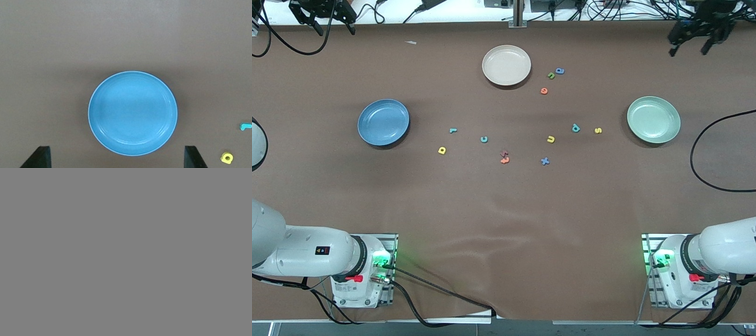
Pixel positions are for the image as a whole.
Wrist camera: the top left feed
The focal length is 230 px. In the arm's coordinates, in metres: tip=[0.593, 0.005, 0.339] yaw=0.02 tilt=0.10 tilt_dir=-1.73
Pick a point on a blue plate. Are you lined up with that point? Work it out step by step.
Blue plate: at (132, 113)
Where the gripper would land: (130, 65)
Error right in the image ~ 0.003 m
Error up in the image ~ -0.111 m
Image right, in the arm's axes = (cos(yaw), sin(yaw)) = (cos(0.02), sin(0.02)) = (1.000, 0.020)
Image up, in the arm's axes = (-sin(yaw), cos(yaw)) = (-0.020, 1.000)
Move = error right * image right + error up * image up = 0.003 * (1.000, 0.020) + (-0.111) * (-0.020, 1.000) = (0.005, -0.111) m
Goal = tip + move = (0.593, 0.005) + (0.005, -0.111) = (0.598, -0.106) m
Length of the move = sqrt(0.005**2 + (-0.111)**2) = 0.111 m
Lined up (within 0.02 m)? 0.111 >= 0.02, so no
